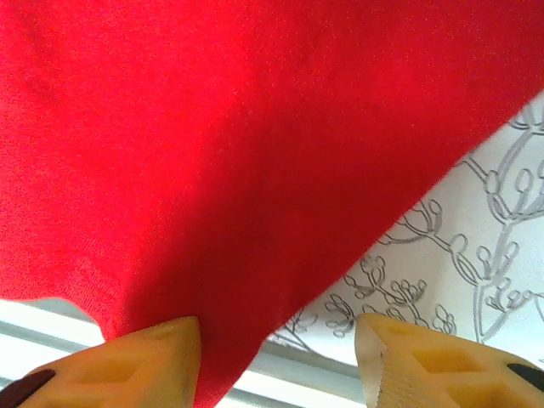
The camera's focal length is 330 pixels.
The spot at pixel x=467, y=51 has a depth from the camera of 2.7 inches.
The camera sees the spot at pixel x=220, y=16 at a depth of 2.7 inches.
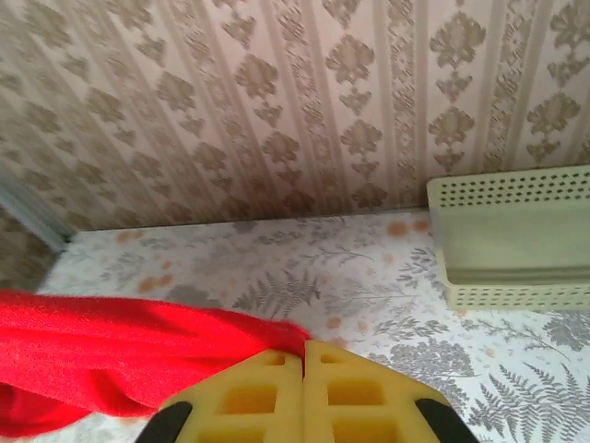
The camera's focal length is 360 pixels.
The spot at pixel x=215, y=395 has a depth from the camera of 2.6 inches.
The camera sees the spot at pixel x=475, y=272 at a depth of 22.0 inches.
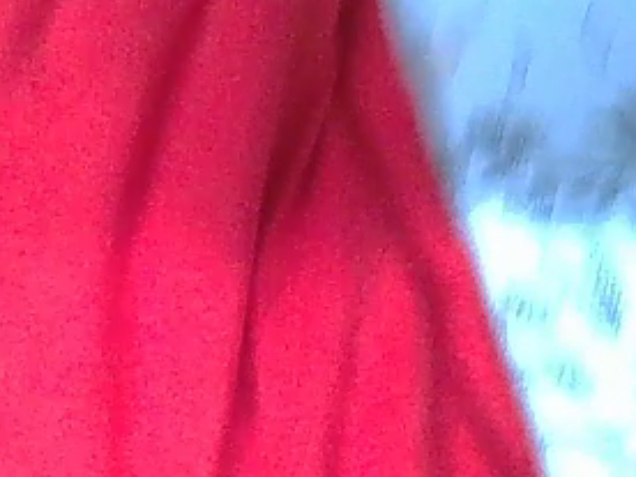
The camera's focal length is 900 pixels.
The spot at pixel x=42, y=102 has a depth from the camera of 7.8 inches.
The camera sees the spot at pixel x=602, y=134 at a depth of 8.1 inches.
